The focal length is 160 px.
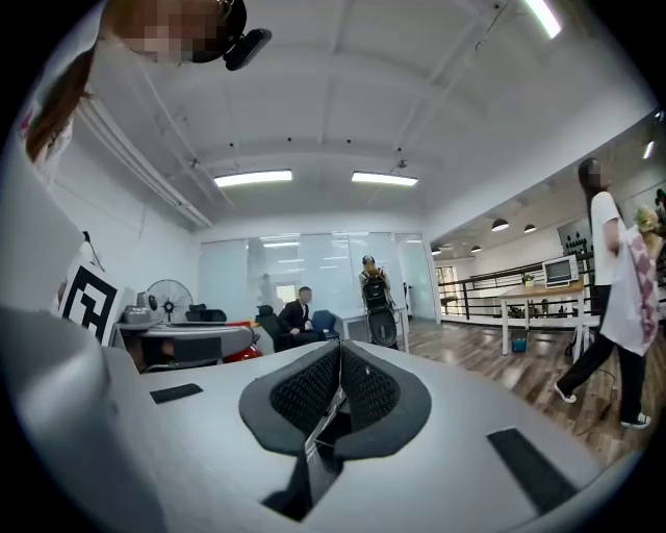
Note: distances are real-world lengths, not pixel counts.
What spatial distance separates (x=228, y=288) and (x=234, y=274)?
32.3 cm

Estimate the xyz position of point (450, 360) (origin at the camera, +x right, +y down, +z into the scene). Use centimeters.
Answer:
(141.2, 123.5, 162.5)

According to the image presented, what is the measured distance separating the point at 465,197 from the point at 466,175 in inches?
17.76

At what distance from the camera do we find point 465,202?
2.593 m

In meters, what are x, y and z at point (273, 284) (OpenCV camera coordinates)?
(-1.360, 0.379, 2.988)

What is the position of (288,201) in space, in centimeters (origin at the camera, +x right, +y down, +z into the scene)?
(-118.0, -144.8, 330.1)

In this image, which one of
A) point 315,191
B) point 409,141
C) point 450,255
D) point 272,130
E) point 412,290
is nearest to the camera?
point 272,130

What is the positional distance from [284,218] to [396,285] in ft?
9.521

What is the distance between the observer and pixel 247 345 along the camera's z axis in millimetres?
130

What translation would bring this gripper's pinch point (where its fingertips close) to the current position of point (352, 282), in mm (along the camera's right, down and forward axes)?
(238, 301, 3172)

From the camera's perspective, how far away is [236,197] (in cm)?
307.5

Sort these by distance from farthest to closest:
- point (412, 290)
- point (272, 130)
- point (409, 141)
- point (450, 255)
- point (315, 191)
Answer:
1. point (450, 255)
2. point (412, 290)
3. point (315, 191)
4. point (409, 141)
5. point (272, 130)

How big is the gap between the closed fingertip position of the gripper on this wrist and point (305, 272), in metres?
3.125

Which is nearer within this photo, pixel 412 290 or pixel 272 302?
pixel 272 302

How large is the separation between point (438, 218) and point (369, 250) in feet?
6.254

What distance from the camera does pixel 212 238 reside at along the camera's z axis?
9.349ft

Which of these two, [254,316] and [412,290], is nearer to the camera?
[254,316]

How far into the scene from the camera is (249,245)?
3.010 metres

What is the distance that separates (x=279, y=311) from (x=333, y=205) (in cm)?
257.7

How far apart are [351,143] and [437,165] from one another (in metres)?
2.049

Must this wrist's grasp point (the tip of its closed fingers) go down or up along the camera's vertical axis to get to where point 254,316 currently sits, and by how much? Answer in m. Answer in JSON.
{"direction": "down", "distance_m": 0.958}

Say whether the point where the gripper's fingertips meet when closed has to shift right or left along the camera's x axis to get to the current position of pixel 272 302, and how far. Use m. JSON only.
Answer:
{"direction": "left", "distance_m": 1.360}

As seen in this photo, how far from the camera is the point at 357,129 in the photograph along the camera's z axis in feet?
7.380

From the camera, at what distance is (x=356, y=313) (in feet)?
7.966

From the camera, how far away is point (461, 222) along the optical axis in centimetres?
278.1

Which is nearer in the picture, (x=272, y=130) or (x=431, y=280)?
(x=272, y=130)

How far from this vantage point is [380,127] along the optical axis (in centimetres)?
221.2
